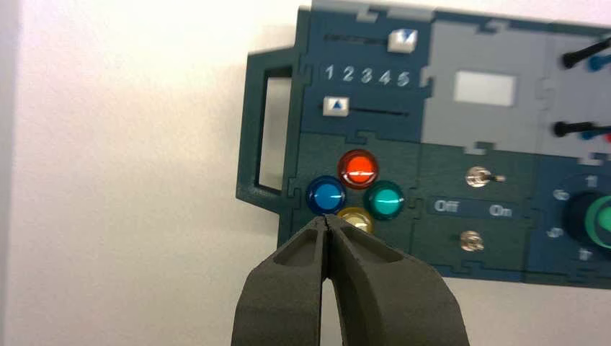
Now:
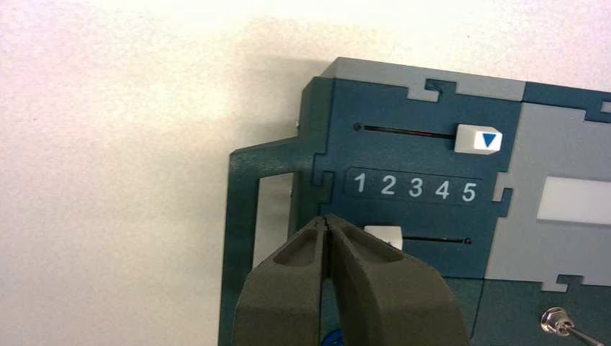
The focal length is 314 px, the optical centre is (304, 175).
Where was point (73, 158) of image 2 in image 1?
[144, 95]
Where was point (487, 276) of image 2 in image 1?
[423, 141]
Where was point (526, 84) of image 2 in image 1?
[434, 12]
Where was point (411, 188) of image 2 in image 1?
[363, 76]
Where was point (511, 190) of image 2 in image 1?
[432, 79]
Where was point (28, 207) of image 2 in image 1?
[111, 129]
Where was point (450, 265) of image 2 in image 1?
[395, 131]
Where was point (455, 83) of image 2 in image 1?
[386, 11]
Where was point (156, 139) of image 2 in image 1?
[200, 81]
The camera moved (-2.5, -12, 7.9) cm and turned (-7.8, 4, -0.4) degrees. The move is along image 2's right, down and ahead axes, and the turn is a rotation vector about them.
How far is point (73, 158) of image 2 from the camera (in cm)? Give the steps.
Same point in image 1: (144, 95)
Lens distortion: small
Without the rotation = (144, 95) rotated by (7.8, -4, 0.4) degrees = (108, 42)
Parallax in y = 42 - 158 = -116 px
Pixels from centre = 42 - 175 = -133 px
Depth = (focal length * move down - pixels from centre * move ahead) / parallax = (314 * (-12) - (-133) * 7.9) / (-116) = (-3768 - (-1050.7)) / (-116) = -2717.3 / (-116) = 23.4 cm
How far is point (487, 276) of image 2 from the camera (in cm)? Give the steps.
Same point in image 1: (423, 141)
Lens distortion: small
Without the rotation = (423, 141) rotated by (7.8, -4, 0.4) degrees = (401, 99)
Parallax in y = 99 - 276 = -177 px
Pixels from centre = 99 - 175 = -76 px
Depth = (focal length * move down - pixels from centre * move ahead) / parallax = (314 * (-12) - (-76) * 7.9) / (-177) = (-3768 - (-600.4)) / (-177) = -3167.6 / (-177) = 17.9 cm
